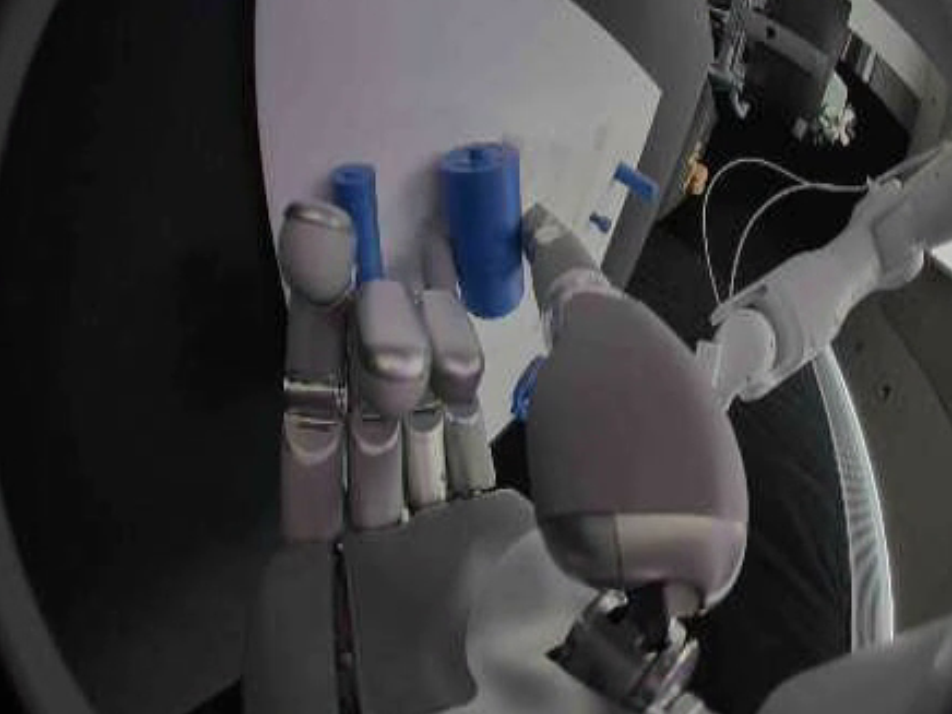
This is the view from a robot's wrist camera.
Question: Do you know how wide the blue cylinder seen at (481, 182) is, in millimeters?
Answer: Maybe 30 millimeters.

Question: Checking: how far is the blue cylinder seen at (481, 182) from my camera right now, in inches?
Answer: 4.1 inches, roughly.

